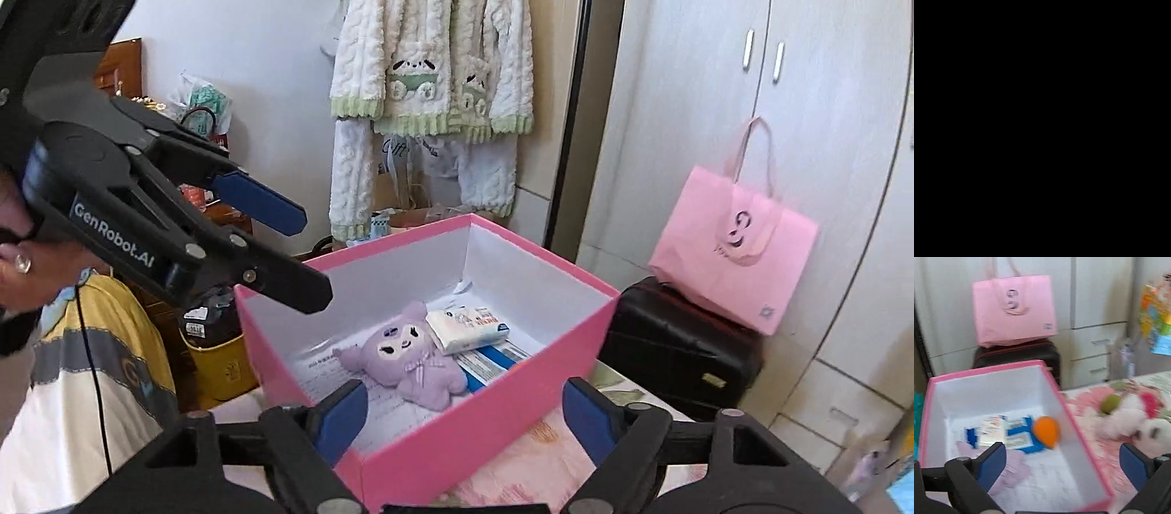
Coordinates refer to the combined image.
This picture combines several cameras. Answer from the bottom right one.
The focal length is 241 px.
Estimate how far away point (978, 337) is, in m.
0.875
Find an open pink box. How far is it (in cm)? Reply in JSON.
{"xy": [1069, 454], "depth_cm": 35.5}
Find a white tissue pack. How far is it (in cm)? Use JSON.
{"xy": [993, 432], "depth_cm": 37.3}
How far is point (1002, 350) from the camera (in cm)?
95.9
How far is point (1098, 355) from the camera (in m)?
1.373
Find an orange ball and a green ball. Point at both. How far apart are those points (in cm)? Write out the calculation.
Orange ball: pixel (1045, 430), depth ≈ 39.0 cm
Green ball: pixel (1110, 402), depth ≈ 46.7 cm
Gap across the image ≈ 13.0 cm
Depth gap = 46.7 − 39.0 = 7.7 cm
Total distance = √(gap across the image² + depth gap²) = √(13.0² + 7.7²) = 15.1 cm
